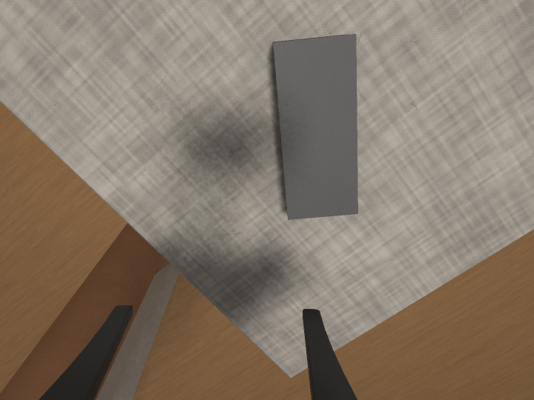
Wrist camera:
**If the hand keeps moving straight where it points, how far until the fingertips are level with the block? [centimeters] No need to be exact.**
11 centimetres

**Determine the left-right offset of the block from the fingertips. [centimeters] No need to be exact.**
5 centimetres to the right

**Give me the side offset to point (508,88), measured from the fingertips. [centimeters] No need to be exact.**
17 centimetres to the right

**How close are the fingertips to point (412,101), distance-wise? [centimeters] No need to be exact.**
19 centimetres

